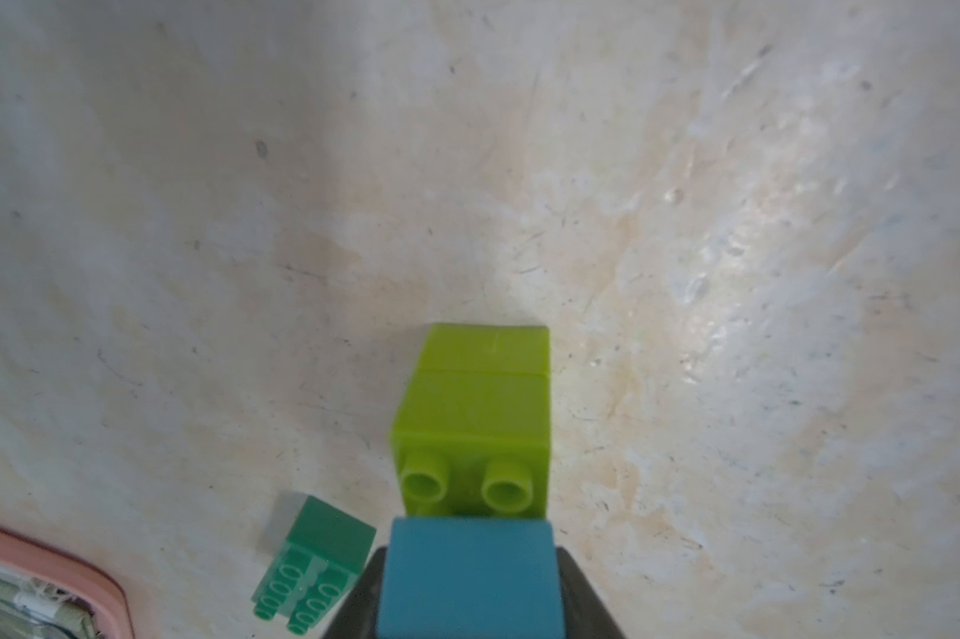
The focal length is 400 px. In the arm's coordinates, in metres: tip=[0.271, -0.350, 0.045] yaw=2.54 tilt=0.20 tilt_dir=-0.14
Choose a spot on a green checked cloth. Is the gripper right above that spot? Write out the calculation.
Green checked cloth: pixel (27, 602)
Spot straight below the gripper: (479, 441)
Error right in the image ≈ -0.276 m
Error up in the image ≈ -0.164 m
Image right, in the arm's axes = (cos(yaw), sin(yaw)) = (cos(2.54), sin(2.54)) = (-0.824, 0.566)
Image up, in the arm's axes = (-sin(yaw), cos(yaw)) = (-0.566, -0.824)
Move = error right * image right + error up * image up = -0.276 * (-0.824, 0.566) + (-0.164) * (-0.566, -0.824) = (0.320, -0.021) m
Goal = tip + move = (0.271, -0.350) + (0.320, -0.021) = (0.591, -0.371) m
Length of the move = sqrt(0.320^2 + (-0.021)^2) = 0.321 m
Lined up (within 0.02 m)? 0.321 >= 0.02, so no
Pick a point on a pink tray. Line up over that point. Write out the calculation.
Pink tray: pixel (43, 568)
Spot straight below the gripper: (479, 441)
Error right in the image ≈ -0.249 m
Error up in the image ≈ -0.132 m
Image right, in the arm's axes = (cos(yaw), sin(yaw)) = (cos(2.54), sin(2.54)) = (-0.824, 0.566)
Image up, in the arm's axes = (-sin(yaw), cos(yaw)) = (-0.566, -0.824)
Move = error right * image right + error up * image up = -0.249 * (-0.824, 0.566) + (-0.132) * (-0.566, -0.824) = (0.280, -0.032) m
Goal = tip + move = (0.271, -0.350) + (0.280, -0.032) = (0.551, -0.382) m
Length of the move = sqrt(0.280^2 + (-0.032)^2) = 0.282 m
Lined up already (within 0.02 m)? 0.282 >= 0.02, so no
